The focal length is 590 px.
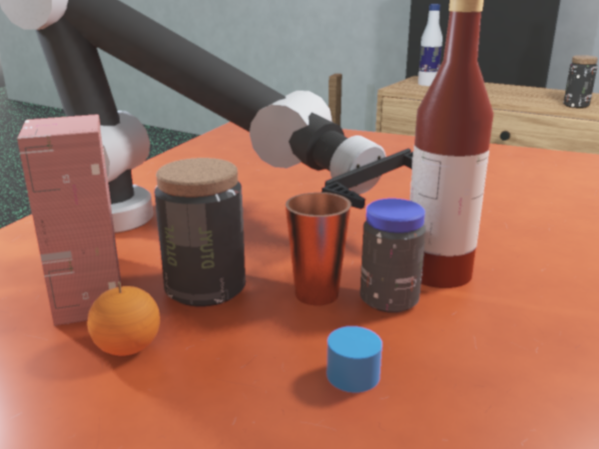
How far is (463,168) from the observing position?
596mm

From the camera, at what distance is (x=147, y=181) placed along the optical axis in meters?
0.972

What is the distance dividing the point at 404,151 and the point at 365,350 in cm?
30.9

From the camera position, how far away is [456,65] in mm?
577

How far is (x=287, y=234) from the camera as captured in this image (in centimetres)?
77.8

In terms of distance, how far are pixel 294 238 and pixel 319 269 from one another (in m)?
0.041

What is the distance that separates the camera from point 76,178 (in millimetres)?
531

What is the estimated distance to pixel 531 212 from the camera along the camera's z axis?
850 millimetres

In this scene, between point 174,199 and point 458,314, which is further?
point 458,314

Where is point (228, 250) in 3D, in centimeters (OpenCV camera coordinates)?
(-7.2, 2.7, 59.6)

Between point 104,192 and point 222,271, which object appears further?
point 222,271

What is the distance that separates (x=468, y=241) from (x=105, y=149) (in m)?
0.445

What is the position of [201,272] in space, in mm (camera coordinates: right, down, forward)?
(-99, 49, 592)

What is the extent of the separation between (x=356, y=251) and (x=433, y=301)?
0.446 ft

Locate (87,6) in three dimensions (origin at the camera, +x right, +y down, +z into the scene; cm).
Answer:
(-25.5, -26.2, 69.9)

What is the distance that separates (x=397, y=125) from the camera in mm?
1750

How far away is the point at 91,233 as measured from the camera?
1.821 feet

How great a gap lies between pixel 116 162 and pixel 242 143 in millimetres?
455

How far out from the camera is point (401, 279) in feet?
1.917

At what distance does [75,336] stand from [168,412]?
15.2cm
